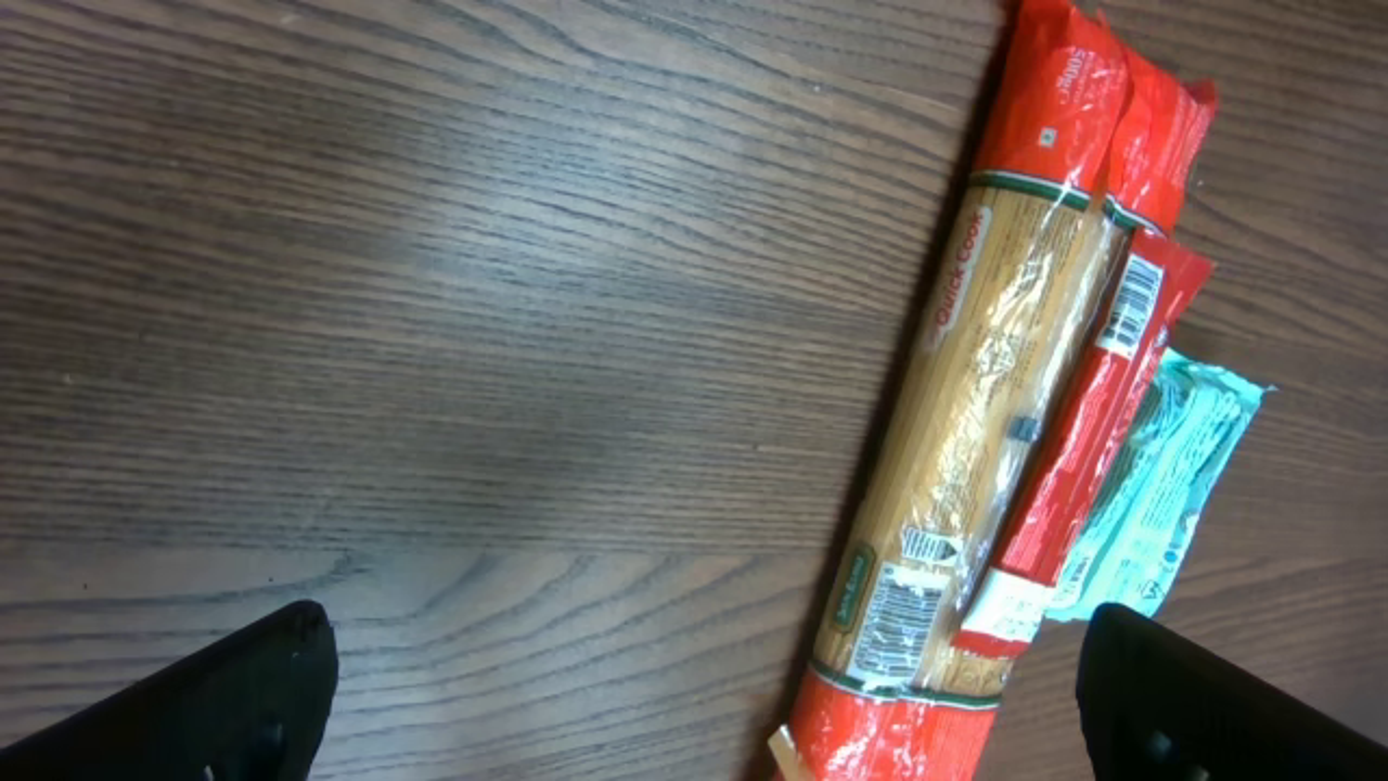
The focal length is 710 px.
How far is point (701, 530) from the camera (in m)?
0.242
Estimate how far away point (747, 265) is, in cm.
22.6
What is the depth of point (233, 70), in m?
0.167
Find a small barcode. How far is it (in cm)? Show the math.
Pixel: (1135, 300)
Opposite edges: (1115, 353), (1149, 263)
Span in pixels = sqrt((1149 - 1115)^2 + (353 - 263)^2) = 96 px
Actual span: about 3.2 cm
Distance = focal length * actual span / span in pixels = 710 * 3.2 / 96 = 23.7 cm
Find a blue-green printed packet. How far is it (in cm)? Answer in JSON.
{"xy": [1202, 400], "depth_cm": 27.6}
